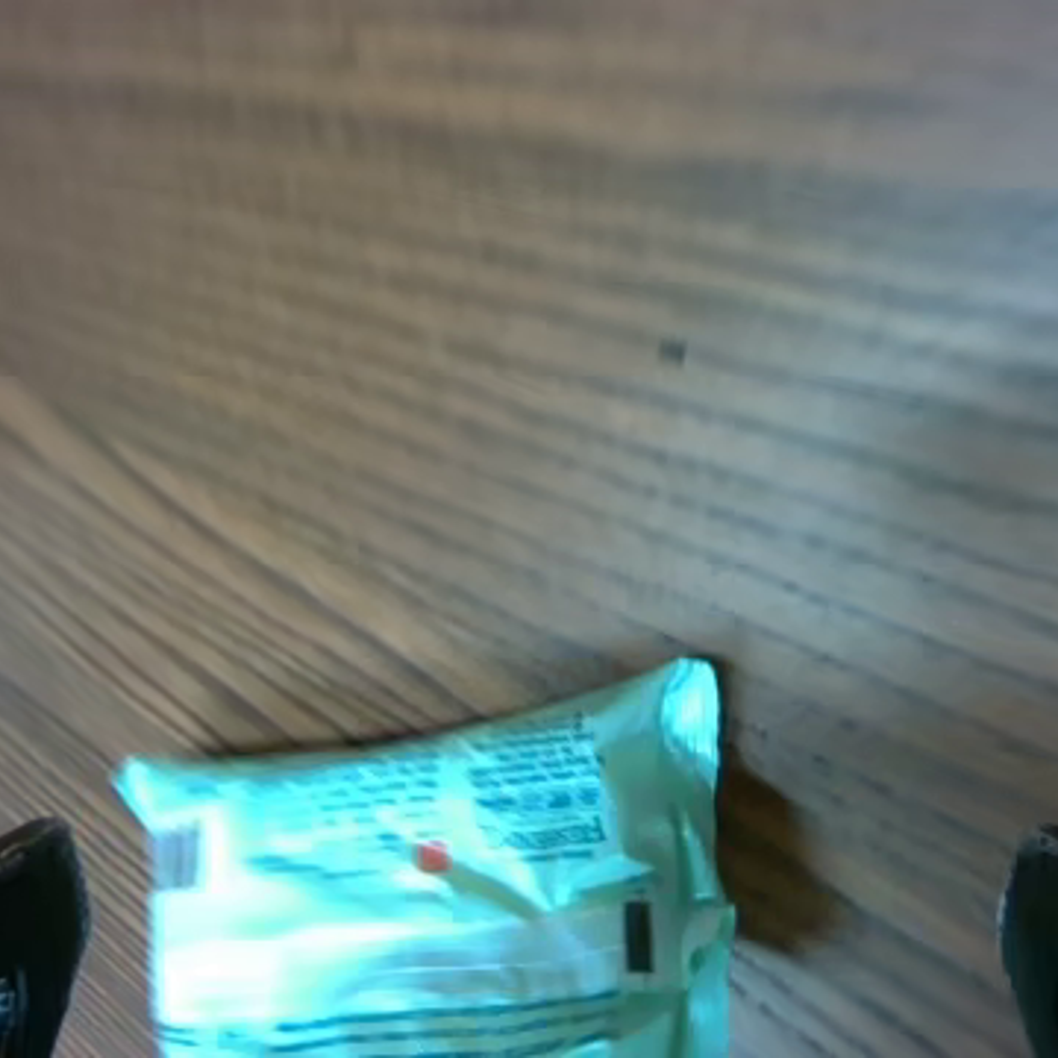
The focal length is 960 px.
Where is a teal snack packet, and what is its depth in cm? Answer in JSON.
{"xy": [439, 894], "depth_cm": 15.7}
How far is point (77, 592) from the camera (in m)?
0.236
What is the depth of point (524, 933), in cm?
15.1
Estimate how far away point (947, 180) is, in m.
0.152
